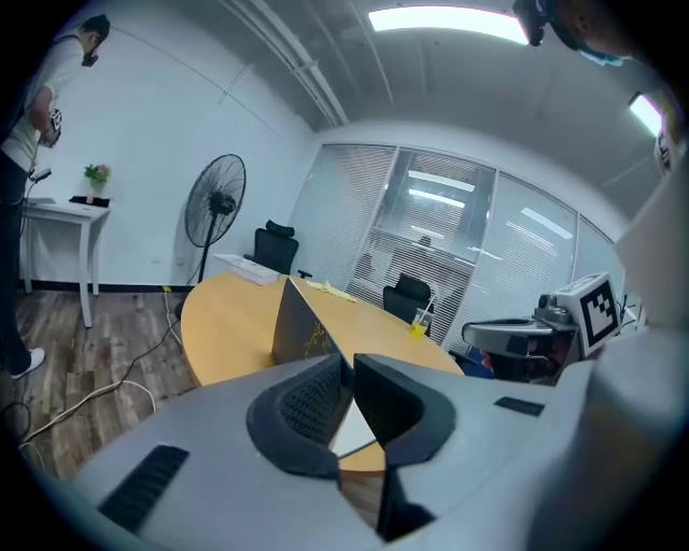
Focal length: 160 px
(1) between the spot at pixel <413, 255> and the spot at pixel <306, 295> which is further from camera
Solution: The farther one is the spot at pixel <413, 255>.
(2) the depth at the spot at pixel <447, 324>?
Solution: The spot at pixel <447, 324> sits about 1.30 meters away.
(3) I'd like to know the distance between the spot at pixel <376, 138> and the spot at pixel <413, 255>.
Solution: About 1.53 meters.
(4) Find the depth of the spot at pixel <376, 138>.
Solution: It's 1.63 meters away.
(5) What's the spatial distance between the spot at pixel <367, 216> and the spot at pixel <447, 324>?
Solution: I'd say 1.31 meters.
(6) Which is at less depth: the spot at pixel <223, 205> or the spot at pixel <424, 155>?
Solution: The spot at pixel <223, 205> is closest.
